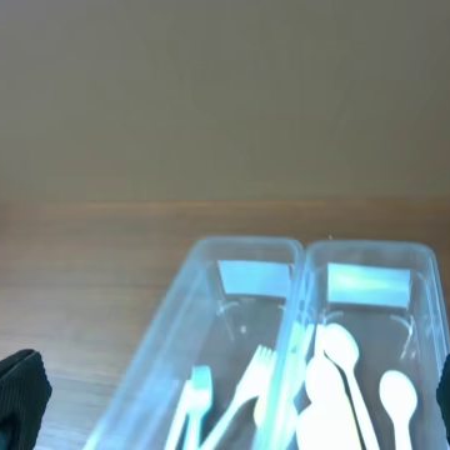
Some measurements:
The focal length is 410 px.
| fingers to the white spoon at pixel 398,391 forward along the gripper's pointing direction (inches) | 9 |
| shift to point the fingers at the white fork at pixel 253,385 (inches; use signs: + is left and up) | +0, -10 |
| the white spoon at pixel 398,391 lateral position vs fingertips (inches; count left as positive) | -6 |
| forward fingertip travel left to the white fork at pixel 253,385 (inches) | 10 |
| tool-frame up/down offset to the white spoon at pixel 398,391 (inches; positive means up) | -9 |
